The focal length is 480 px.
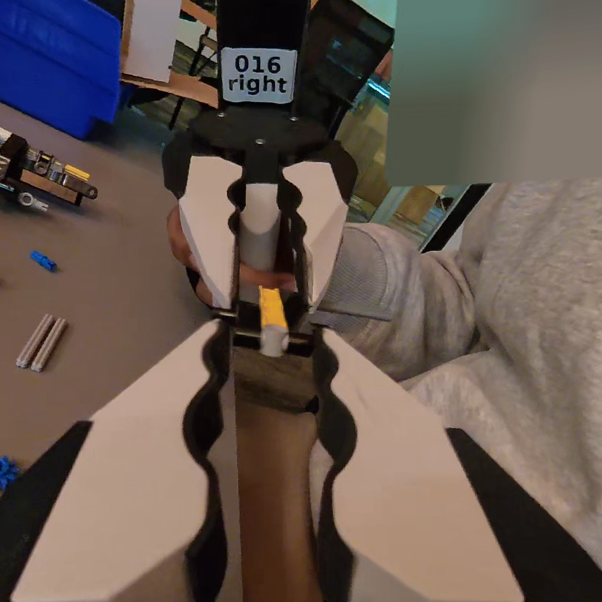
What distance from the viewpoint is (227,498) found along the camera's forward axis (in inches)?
7.81

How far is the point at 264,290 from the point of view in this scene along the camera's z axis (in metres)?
0.183

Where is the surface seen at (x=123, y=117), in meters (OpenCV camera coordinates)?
(-0.205, -0.200, 0.579)

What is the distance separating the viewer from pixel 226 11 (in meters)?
0.251

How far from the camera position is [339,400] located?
0.100m

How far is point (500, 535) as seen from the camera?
69 millimetres

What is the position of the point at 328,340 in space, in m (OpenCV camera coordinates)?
(0.007, 0.012, 0.123)

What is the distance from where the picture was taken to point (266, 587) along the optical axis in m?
0.180

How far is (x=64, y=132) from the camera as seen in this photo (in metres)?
0.444

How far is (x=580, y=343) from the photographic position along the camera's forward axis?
199 mm

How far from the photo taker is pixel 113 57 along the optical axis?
0.415m

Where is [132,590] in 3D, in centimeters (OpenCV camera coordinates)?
(-2.3, 3.9, 5.8)
